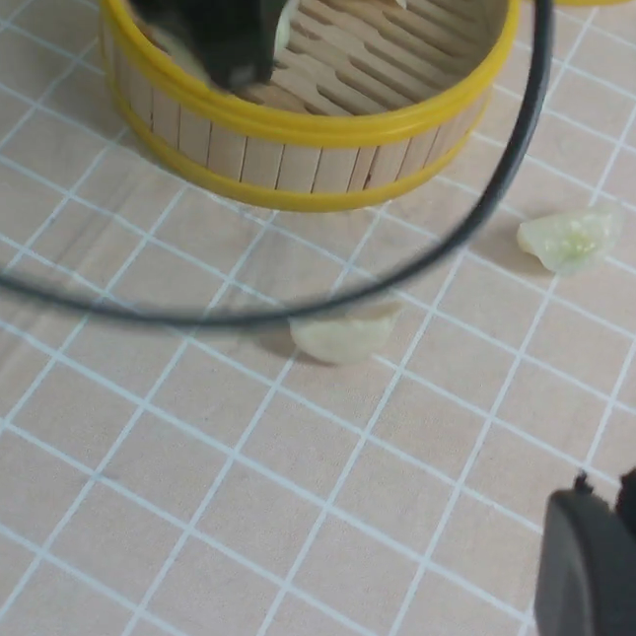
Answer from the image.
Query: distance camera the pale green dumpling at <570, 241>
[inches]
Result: roughly 18.1 inches
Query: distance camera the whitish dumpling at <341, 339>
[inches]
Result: roughly 16.9 inches
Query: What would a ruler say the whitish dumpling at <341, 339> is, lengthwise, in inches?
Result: roughly 2.0 inches
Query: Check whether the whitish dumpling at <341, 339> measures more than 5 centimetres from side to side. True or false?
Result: false
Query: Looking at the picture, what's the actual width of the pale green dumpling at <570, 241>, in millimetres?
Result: roughly 32 millimetres
